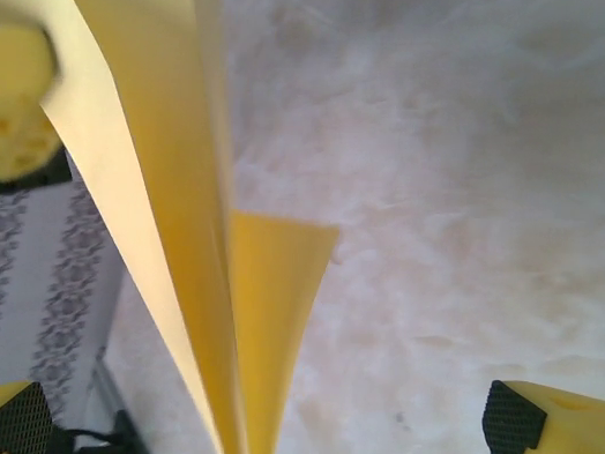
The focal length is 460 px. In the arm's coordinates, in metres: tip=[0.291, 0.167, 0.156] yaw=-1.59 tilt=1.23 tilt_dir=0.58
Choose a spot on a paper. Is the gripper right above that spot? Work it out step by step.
Paper: pixel (225, 278)
Where the gripper would land: (603, 419)
Error right in the picture ~ -0.023 m
Error up in the picture ~ 0.034 m
Picture right, in the arm's axes = (cos(yaw), sin(yaw)) = (cos(-1.59), sin(-1.59)) = (-0.019, -1.000)
Picture up, in the arm's axes = (-sin(yaw), cos(yaw)) = (1.000, -0.019)
Move = error right * picture right + error up * picture up = -0.023 * (-0.019, -1.000) + 0.034 * (1.000, -0.019) = (0.034, 0.022) m
Goal = tip + move = (0.291, 0.167) + (0.034, 0.022) = (0.325, 0.189) m
Length of the move = sqrt(0.034**2 + 0.022**2) = 0.040 m
Lined up (within 0.02 m)? 0.040 >= 0.02, so no
